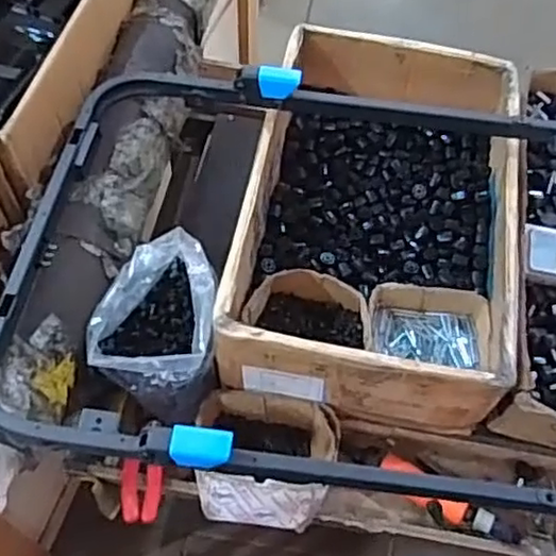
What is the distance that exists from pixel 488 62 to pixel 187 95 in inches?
18.21

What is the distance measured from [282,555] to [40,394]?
0.950m

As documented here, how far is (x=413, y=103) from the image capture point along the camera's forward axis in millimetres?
1082

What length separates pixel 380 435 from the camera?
0.952m

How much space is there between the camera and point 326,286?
0.960m

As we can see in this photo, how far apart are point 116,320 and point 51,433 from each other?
0.201 metres

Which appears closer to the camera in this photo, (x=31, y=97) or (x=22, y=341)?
(x=22, y=341)

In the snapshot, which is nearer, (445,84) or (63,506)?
(445,84)

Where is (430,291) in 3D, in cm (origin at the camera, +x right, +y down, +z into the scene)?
(20.7, 1.8, 94.5)

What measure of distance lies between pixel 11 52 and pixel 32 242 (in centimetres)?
42.4

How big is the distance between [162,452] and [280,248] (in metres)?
0.415

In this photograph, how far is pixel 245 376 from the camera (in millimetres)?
893

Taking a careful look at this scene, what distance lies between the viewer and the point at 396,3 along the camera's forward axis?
2.333 meters

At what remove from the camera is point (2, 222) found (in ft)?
2.938

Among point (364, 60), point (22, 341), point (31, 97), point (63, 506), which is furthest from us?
point (63, 506)

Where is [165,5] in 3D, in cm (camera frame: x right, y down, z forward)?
(-17.4, -42.0, 106.0)

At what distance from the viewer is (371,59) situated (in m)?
1.059

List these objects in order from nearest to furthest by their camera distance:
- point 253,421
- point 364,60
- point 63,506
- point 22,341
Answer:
1. point 22,341
2. point 253,421
3. point 364,60
4. point 63,506

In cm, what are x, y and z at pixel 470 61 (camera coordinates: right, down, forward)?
(29.4, -33.2, 103.4)

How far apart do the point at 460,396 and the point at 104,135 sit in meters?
0.552

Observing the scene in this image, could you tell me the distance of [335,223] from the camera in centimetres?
103.5

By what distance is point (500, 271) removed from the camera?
2.846 ft

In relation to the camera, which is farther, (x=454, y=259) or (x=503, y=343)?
(x=454, y=259)
